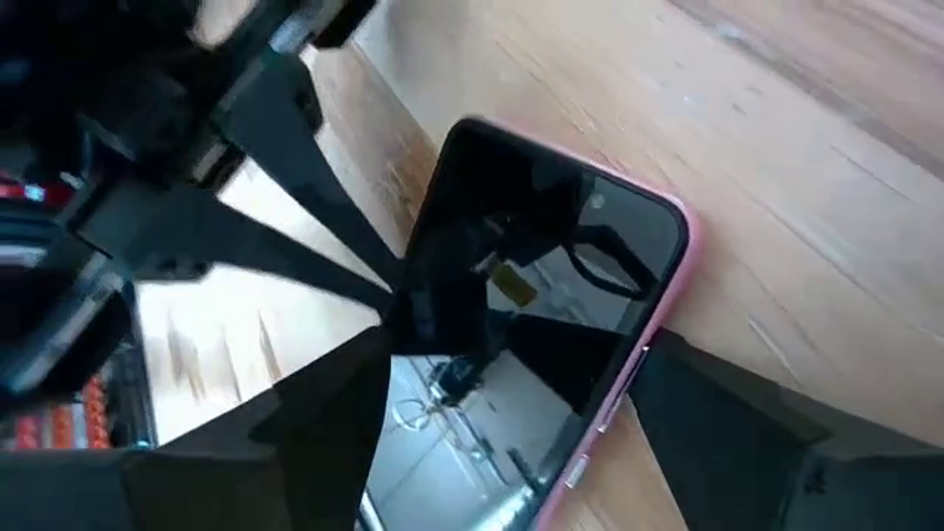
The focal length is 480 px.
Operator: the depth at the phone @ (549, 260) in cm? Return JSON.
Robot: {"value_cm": 11.5}
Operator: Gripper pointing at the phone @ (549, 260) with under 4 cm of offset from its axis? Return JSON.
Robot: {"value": true}
